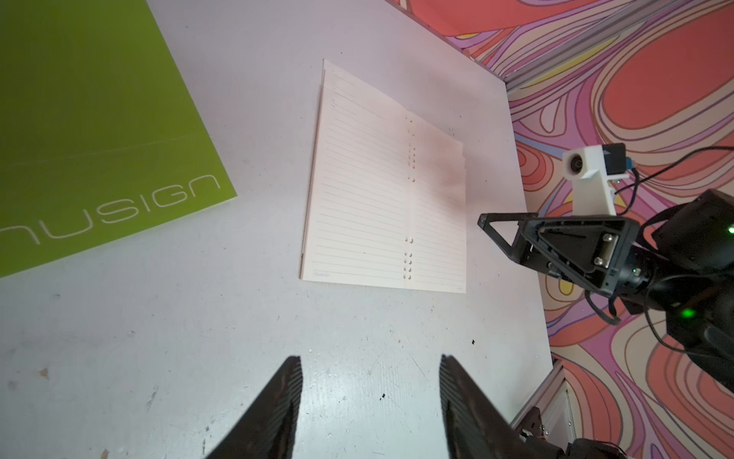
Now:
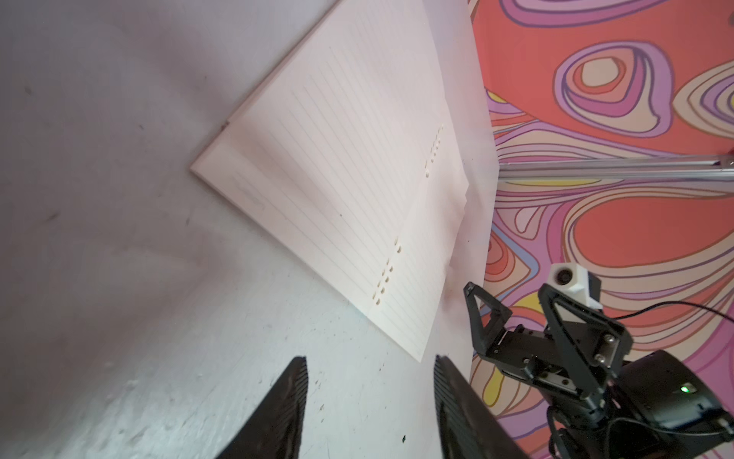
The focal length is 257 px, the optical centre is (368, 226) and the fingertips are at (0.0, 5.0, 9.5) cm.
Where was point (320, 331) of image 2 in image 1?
[381, 307]
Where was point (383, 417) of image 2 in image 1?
[448, 334]
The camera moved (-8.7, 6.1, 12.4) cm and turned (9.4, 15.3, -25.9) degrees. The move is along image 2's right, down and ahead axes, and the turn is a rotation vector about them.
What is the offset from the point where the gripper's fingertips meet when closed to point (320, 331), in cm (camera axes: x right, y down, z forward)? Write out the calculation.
Same point in image 1: (381, 307)
Lens distortion: small, but non-square pixels can throw off triangulation
Depth ≈ 16.4 cm
Right of the camera ≈ -3.0 cm
Down from the camera ≈ 6.3 cm
From the fingertips = (right, down, depth) − fingertips = (-3.0, 6.3, 16.4) − (0.0, 5.0, 9.5) = (-3.0, 1.3, 6.9) cm
Between the fingers? no
